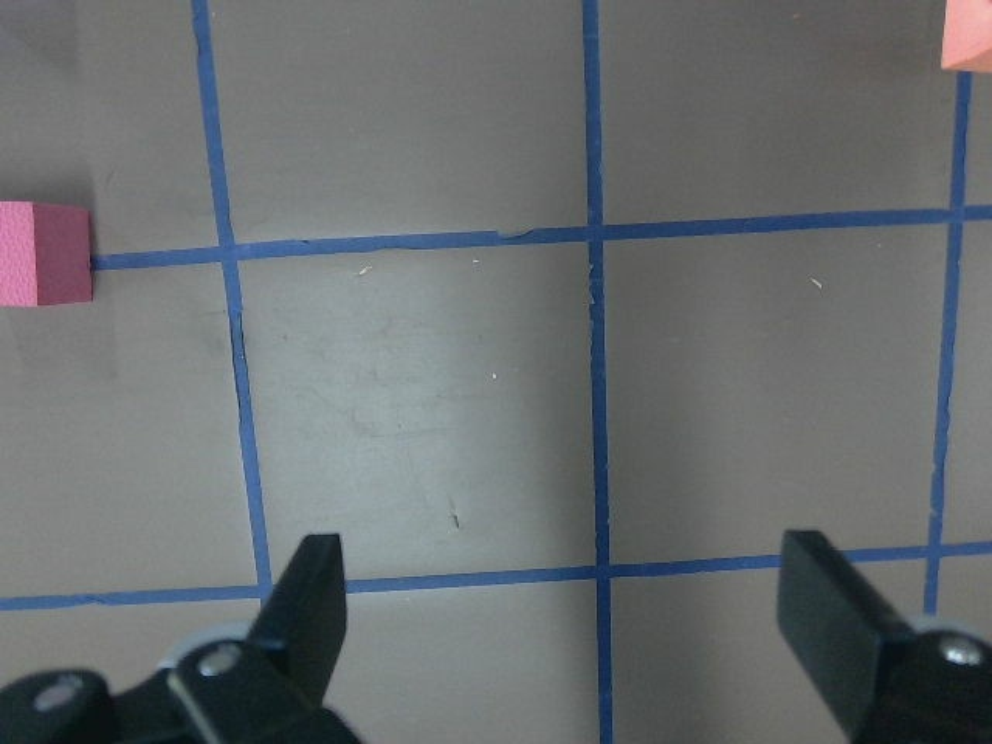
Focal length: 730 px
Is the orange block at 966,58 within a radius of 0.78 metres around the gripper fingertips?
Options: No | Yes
Yes
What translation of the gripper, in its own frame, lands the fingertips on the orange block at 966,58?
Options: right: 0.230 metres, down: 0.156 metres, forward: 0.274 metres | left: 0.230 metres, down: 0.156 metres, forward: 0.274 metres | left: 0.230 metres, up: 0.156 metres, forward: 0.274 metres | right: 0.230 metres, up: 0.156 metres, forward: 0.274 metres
right: 0.230 metres, up: 0.156 metres, forward: 0.274 metres
